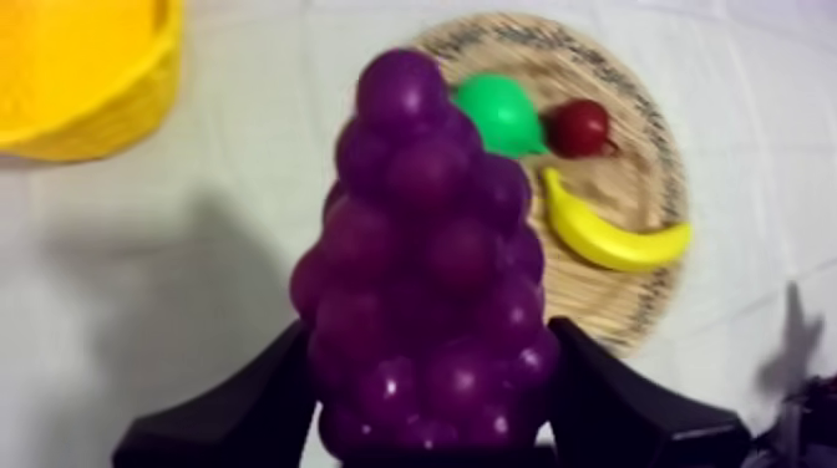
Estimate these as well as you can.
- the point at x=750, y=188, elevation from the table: 0.0 cm
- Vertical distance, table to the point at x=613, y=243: 4.0 cm
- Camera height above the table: 36.5 cm
